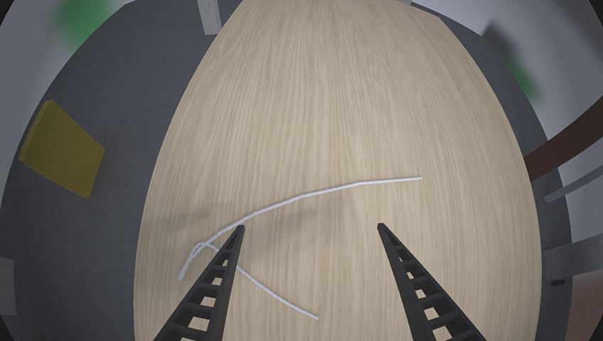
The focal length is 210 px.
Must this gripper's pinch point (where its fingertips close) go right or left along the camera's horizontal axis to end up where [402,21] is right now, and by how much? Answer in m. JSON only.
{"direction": "right", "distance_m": 0.235}

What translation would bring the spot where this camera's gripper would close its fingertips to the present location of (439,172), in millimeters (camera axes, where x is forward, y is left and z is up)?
(63, -153, 38)

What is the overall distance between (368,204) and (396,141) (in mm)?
86

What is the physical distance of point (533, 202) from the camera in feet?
0.675

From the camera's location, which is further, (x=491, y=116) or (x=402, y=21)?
(x=402, y=21)

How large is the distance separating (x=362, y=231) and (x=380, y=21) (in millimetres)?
434

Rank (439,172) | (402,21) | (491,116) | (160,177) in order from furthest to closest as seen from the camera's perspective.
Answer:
1. (402,21)
2. (491,116)
3. (439,172)
4. (160,177)

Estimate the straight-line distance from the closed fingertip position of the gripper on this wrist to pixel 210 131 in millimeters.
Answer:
145

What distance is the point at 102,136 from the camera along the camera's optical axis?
113.9 centimetres

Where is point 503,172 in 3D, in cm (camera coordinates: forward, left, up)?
(22.0, -32.1, -0.4)

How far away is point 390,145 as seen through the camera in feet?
0.703

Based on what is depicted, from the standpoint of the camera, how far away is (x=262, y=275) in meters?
0.154

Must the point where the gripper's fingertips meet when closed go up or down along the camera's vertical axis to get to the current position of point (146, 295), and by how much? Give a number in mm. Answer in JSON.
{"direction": "down", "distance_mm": 75}

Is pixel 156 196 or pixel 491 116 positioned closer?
pixel 156 196

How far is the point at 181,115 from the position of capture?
0.209 m

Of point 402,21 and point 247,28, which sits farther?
point 402,21

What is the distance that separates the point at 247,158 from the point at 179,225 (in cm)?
9.2

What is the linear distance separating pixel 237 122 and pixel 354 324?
0.742 ft

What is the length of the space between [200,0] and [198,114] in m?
2.020

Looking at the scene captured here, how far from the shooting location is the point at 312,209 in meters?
0.180

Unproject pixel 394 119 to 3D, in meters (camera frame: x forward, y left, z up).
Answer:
(0.230, -0.113, 0.062)

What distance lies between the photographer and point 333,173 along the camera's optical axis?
19.5 centimetres

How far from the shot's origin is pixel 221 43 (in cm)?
26.9

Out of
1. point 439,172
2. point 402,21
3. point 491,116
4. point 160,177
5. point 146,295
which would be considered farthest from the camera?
point 402,21

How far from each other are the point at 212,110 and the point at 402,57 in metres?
0.314

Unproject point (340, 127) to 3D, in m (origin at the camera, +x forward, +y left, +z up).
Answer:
(0.217, -0.042, 0.046)

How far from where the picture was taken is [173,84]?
136.9cm
